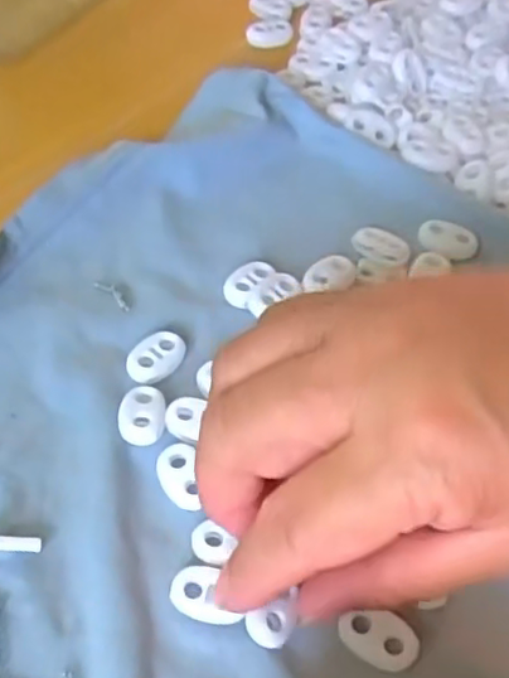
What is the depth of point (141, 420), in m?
0.249
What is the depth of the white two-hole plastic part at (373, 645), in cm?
21.5
